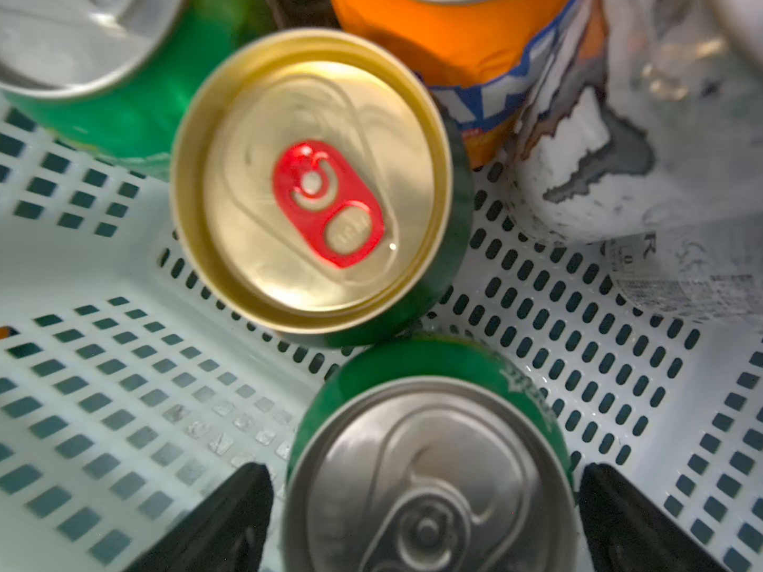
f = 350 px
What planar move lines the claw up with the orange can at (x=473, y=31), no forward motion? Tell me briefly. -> 11 millimeters right and 99 millimeters up, then it's aligned.
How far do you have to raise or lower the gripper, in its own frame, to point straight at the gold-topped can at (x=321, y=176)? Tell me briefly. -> Target offset 75 millimeters up.
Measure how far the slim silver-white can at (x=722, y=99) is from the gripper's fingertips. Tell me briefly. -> Estimated at 97 millimeters.
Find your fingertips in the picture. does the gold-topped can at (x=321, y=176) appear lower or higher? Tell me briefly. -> In the picture, the gold-topped can at (x=321, y=176) appears higher than the fingertips.
